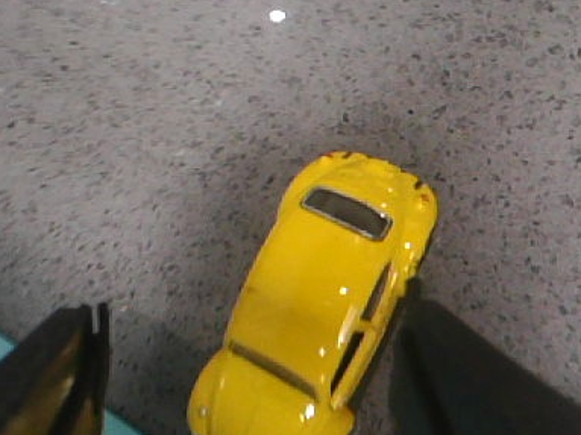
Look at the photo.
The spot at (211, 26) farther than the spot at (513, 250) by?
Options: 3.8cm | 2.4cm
3.8cm
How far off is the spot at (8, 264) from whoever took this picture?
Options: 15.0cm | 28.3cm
28.3cm
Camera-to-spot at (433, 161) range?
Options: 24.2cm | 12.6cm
24.2cm
